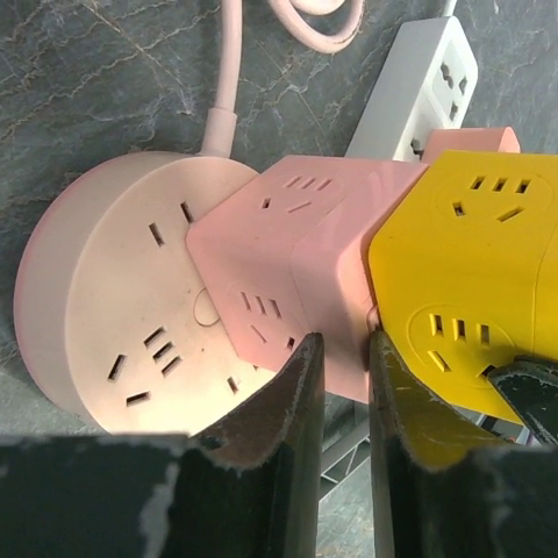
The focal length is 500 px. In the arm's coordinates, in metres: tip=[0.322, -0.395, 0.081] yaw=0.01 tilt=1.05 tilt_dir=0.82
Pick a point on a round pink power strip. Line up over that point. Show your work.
Round pink power strip: at (130, 359)
Where the gripper would land: (269, 323)
Offset right in the image ≈ -0.039 m
Offset up in the image ≈ -0.007 m
Image right, in the arm's axes = (cos(yaw), sin(yaw)) = (cos(0.01), sin(0.01)) = (1.000, 0.010)
Image up, in the arm's axes = (-sin(yaw), cos(yaw)) = (-0.010, 1.000)
Move = offset right × image right + offset up × image up = -0.039 × (1.000, 0.010) + (-0.007) × (-0.010, 1.000) = (-0.039, -0.007) m
Target = tip + move = (0.322, -0.395) + (-0.039, -0.007) = (0.283, -0.402) m
Length of the move = √((-0.039)² + (-0.007)²) = 0.040 m
Lined up before moving (within 0.02 m)? 0.040 ≥ 0.02, so no
